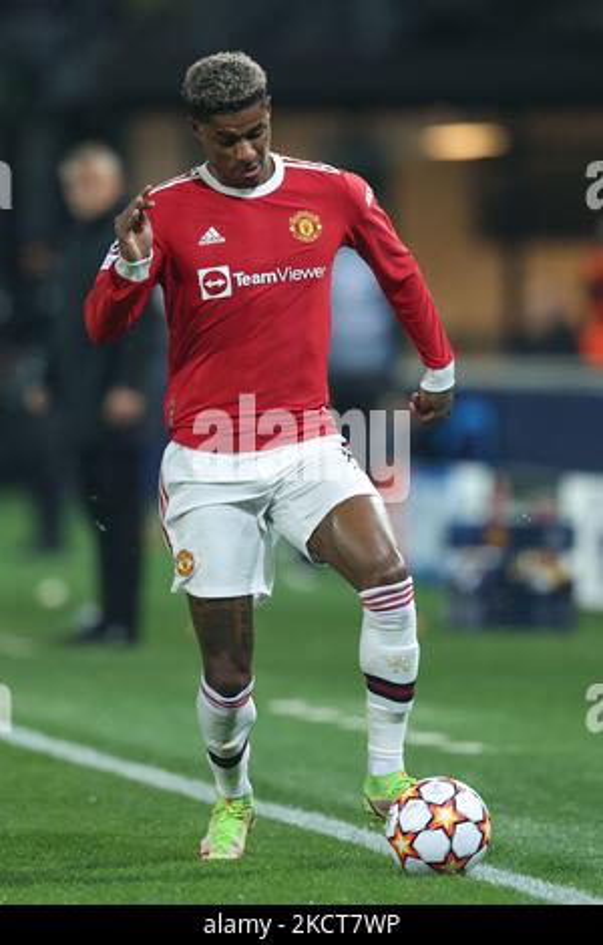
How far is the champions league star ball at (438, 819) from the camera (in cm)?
756.2
